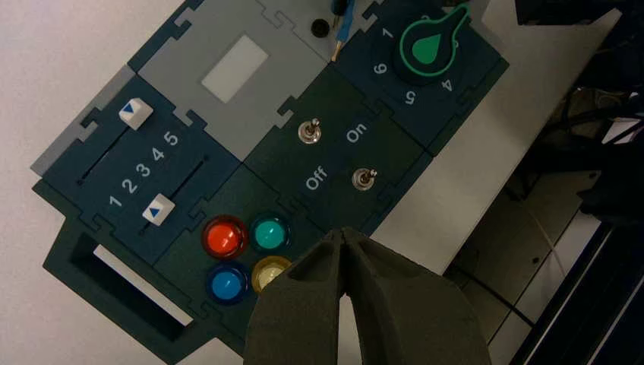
| range delta the surface at x=624, y=322 minus the surface at x=141, y=87 | 2 inches. |
| farther from camera (the surface at x=389, y=232 vs the surface at x=261, y=20) | The surface at x=389, y=232. |
| the surface at x=370, y=147 depth | 10 inches. |
| the surface at x=405, y=276 depth | 4 inches. |
| the surface at x=370, y=147 ↔ the surface at x=624, y=322 distance | 11 inches. |
